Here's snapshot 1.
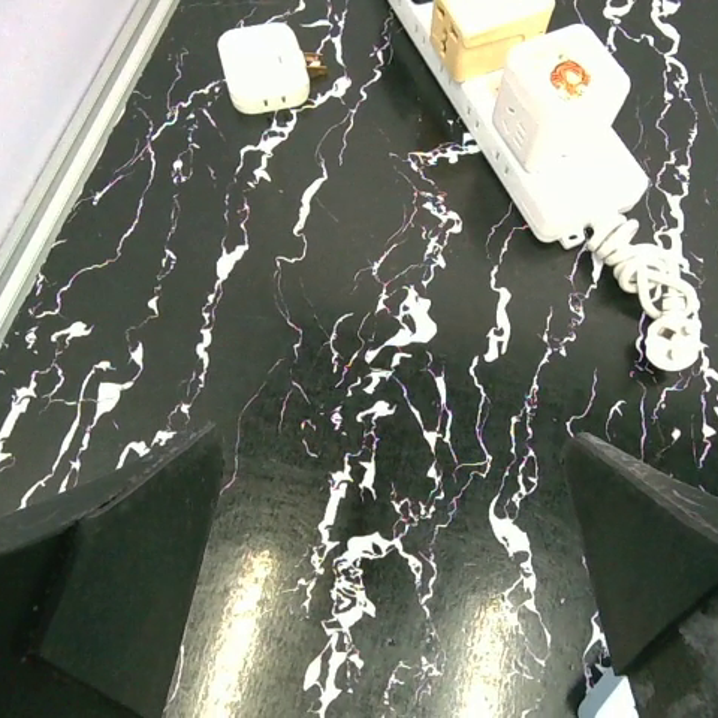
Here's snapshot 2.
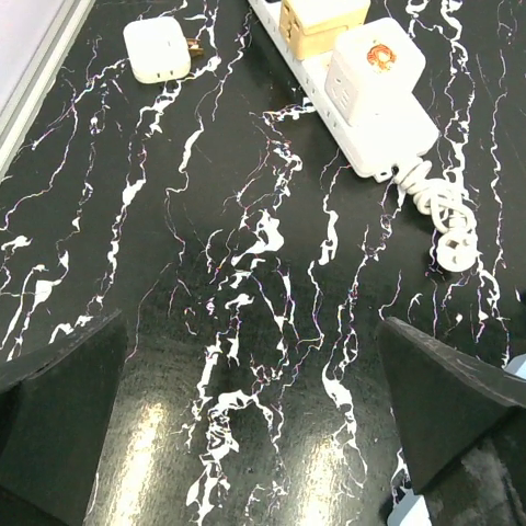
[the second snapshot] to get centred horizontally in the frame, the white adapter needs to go left.
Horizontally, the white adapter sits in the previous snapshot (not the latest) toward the right.
